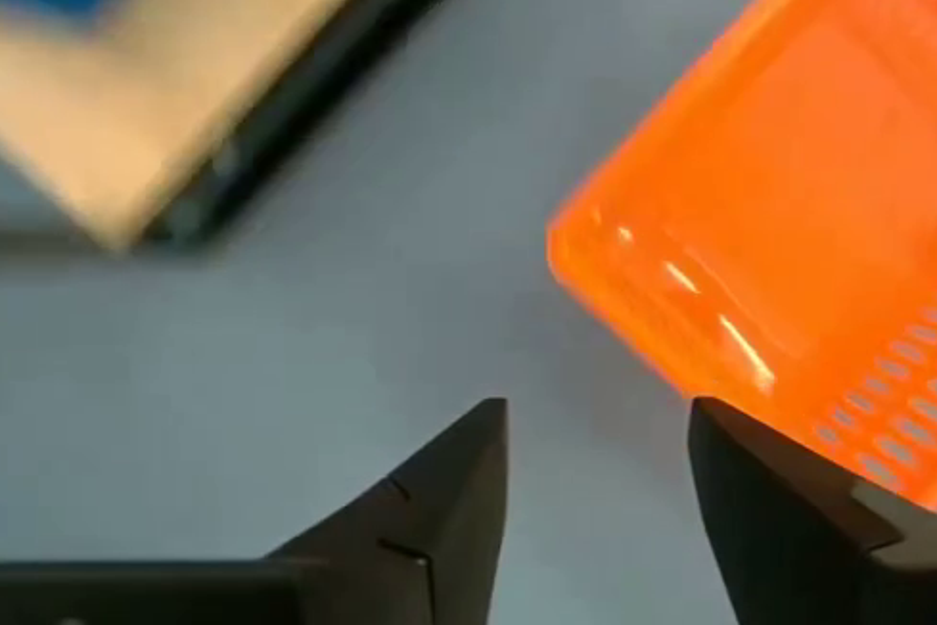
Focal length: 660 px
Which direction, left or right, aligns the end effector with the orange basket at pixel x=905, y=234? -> right
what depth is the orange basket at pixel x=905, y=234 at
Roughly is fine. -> 8 inches
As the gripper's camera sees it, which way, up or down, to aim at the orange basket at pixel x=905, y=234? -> up
